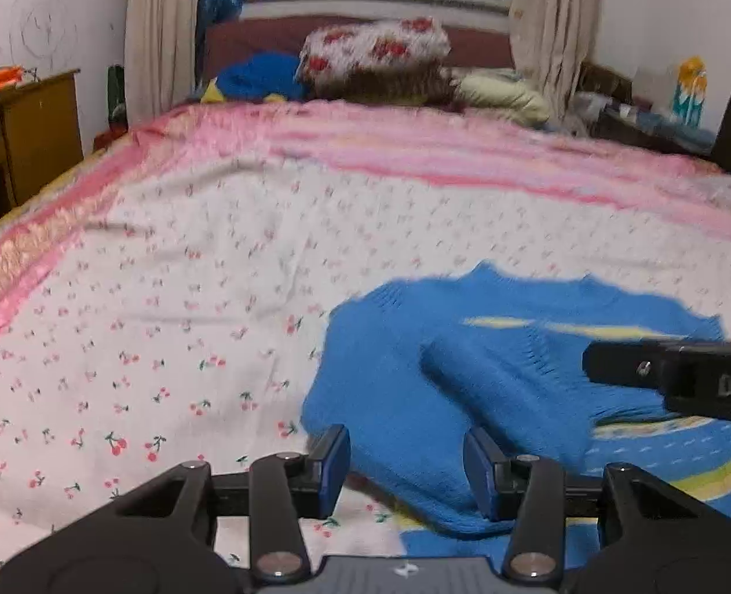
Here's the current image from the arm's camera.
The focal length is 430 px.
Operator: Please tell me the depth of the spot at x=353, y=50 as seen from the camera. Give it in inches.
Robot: ~60 inches.
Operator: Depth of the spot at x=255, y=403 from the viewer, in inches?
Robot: ~11 inches.
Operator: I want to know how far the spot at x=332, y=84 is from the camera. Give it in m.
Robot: ~1.57 meters.
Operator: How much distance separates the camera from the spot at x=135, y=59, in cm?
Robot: ~177 centimeters.
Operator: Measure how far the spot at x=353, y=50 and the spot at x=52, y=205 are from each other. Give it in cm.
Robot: ~132 centimeters.
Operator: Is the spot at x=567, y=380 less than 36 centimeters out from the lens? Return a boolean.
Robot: True
